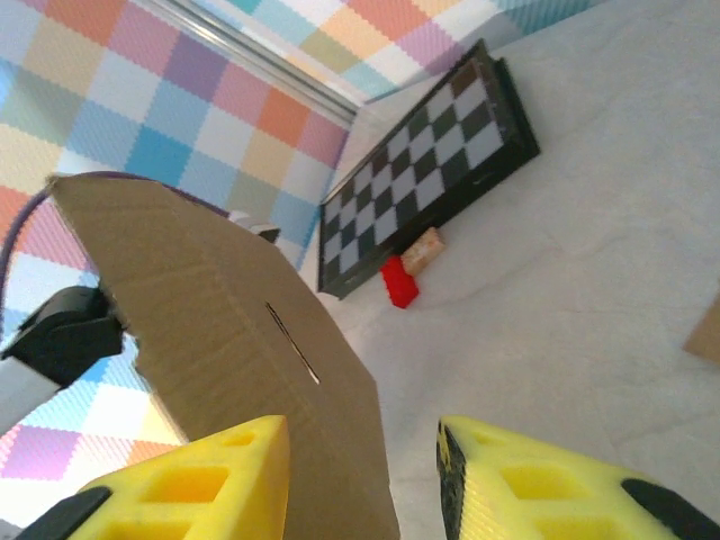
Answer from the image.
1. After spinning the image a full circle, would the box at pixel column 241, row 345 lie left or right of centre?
Left.
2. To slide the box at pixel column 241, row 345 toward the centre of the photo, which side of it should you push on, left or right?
Left.
